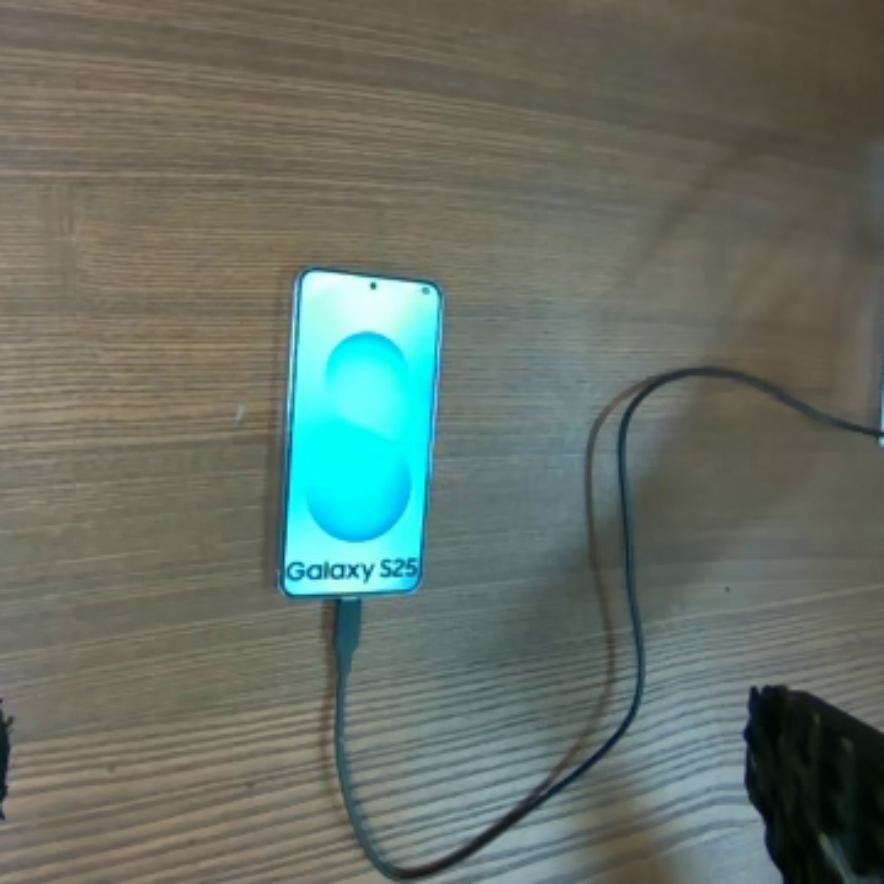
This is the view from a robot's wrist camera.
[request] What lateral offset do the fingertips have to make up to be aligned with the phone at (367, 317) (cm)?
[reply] 1.1 centimeters left.
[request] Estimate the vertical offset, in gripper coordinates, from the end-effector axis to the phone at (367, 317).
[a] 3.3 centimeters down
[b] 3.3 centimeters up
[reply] a
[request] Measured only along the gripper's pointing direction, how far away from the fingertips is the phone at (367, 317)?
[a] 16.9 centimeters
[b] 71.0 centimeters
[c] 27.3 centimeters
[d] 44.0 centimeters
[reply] c
